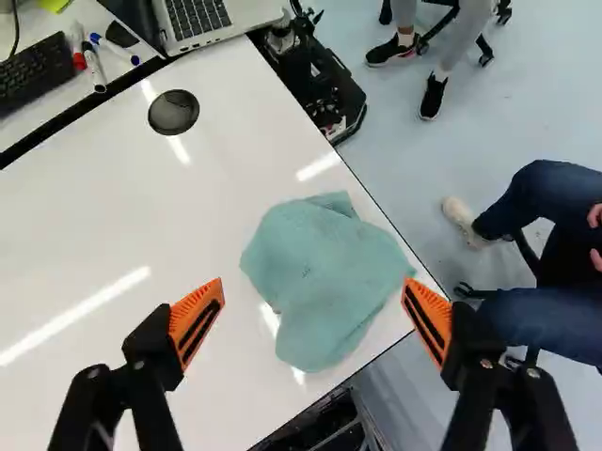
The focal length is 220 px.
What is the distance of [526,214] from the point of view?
29.13 inches

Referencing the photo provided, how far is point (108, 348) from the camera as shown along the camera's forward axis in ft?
1.028

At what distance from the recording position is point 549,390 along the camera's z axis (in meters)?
0.089

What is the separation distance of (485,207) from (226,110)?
130.4 cm

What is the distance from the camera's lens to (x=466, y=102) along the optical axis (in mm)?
1265

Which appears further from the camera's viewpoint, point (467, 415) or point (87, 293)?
point (87, 293)

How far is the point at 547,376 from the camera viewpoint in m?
0.094

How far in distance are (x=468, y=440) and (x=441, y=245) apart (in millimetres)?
1211

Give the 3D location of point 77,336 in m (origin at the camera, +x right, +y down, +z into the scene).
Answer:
(-0.335, 0.150, 0.317)

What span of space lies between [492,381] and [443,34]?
1.975 m

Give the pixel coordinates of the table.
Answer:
(85, 225)

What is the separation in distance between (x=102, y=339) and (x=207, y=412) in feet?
0.601

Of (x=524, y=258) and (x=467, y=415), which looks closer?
(x=467, y=415)

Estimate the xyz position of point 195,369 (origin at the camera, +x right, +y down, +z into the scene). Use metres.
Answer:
(-0.155, 0.186, 0.305)

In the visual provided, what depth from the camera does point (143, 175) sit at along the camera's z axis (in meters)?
0.366

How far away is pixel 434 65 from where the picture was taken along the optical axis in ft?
4.322

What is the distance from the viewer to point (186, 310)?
0.441ft

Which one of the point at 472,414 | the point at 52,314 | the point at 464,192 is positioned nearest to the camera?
the point at 472,414
